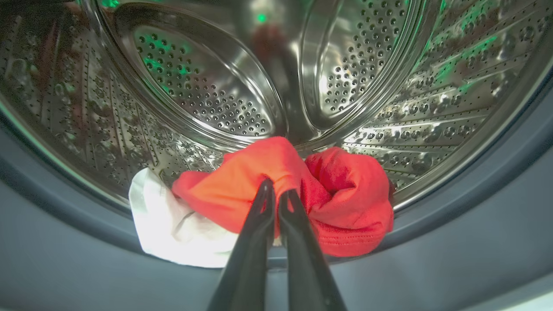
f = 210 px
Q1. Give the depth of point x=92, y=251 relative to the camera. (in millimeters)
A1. approx. 137 millimeters

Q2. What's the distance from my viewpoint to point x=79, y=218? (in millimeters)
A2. approx. 146 millimeters

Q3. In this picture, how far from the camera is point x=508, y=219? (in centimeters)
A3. approx. 9 centimeters

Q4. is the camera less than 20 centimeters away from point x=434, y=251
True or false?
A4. true

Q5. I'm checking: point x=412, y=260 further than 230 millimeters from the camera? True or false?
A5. false

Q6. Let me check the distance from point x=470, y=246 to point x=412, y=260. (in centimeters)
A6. approx. 3 centimeters

